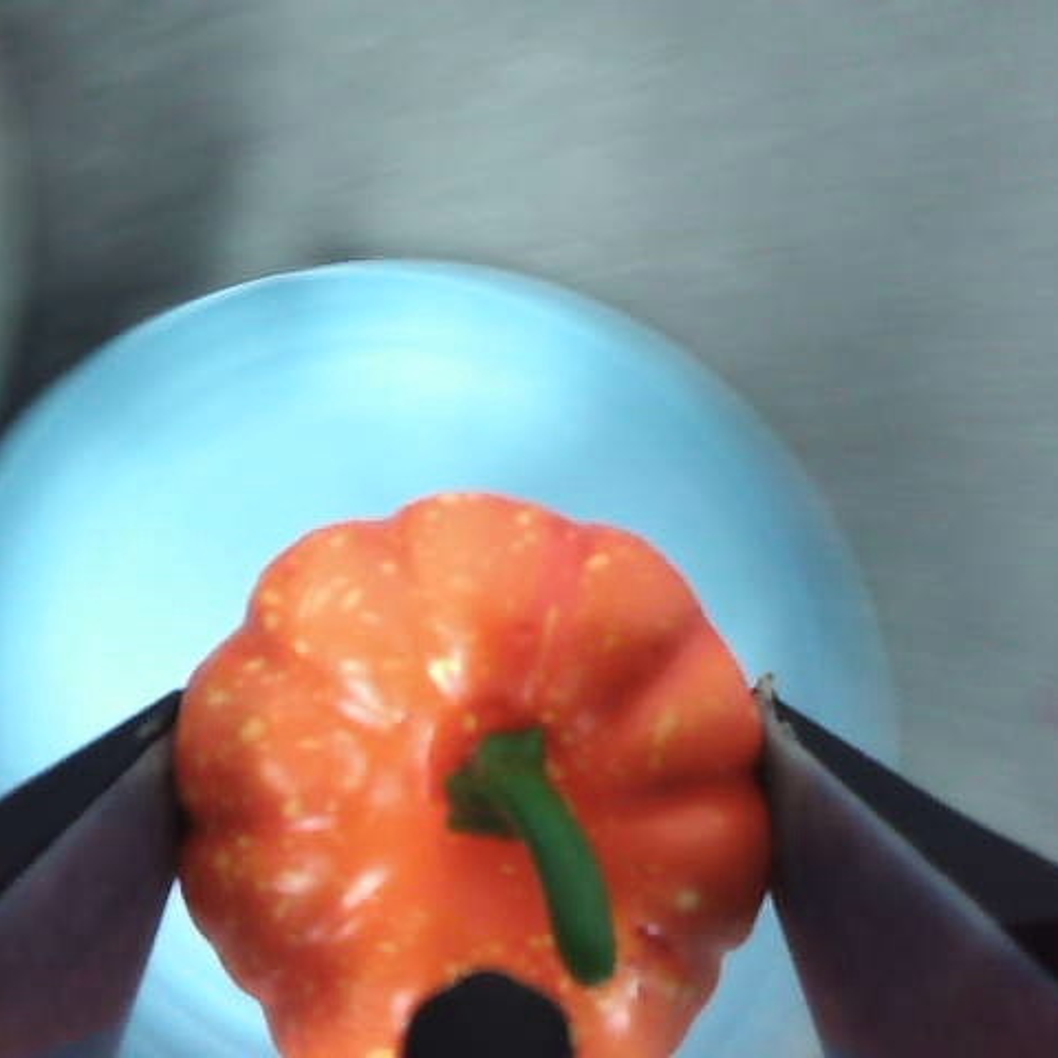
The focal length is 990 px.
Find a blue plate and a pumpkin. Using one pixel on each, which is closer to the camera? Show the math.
Blue plate: at (389, 439), depth ≈ 24.0 cm
Pumpkin: at (477, 770), depth ≈ 10.0 cm
Depths: 10.0 < 24.0
Closer: pumpkin
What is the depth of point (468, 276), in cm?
22.7
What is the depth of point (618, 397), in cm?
23.5
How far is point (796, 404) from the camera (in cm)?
25.2
